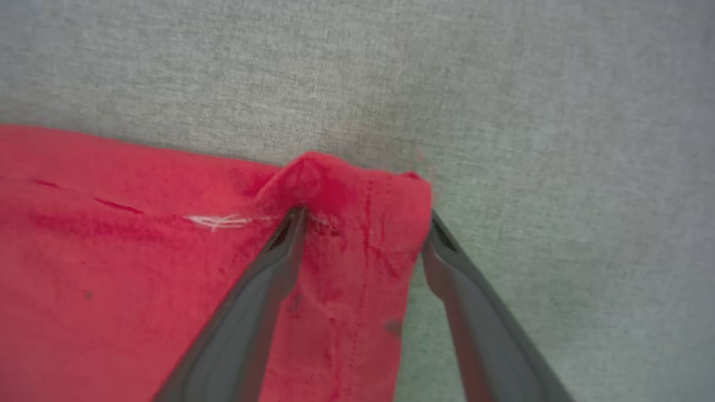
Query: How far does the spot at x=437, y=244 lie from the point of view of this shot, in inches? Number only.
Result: 3.3
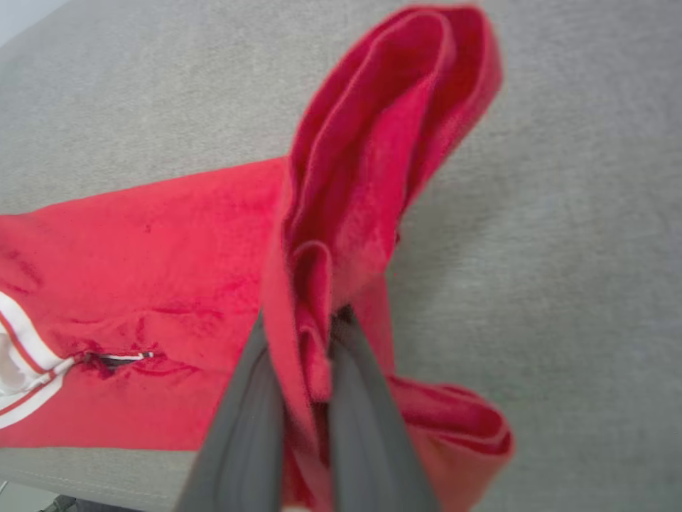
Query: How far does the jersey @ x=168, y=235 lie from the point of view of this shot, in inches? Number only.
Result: 7.4
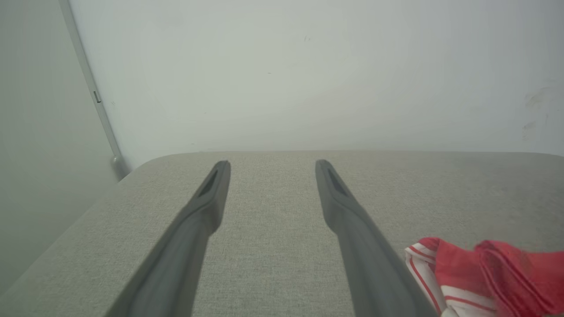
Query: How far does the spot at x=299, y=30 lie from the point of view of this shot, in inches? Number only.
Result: 23.1
